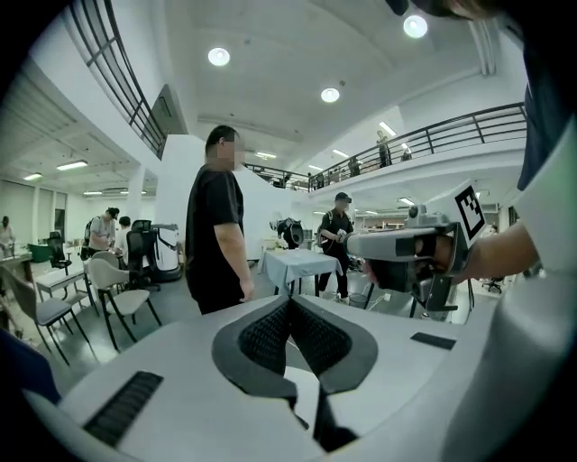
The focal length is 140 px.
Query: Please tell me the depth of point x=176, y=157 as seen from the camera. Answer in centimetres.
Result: 324.3 centimetres.
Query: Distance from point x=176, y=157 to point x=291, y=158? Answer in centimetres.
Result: approx 795.6 centimetres
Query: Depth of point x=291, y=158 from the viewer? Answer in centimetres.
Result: Its depth is about 957.1 centimetres.
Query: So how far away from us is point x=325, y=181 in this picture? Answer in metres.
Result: It's 6.957 metres away.
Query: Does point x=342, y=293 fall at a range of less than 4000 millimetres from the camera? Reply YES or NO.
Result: YES
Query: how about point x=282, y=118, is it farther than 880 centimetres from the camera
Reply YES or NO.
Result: NO
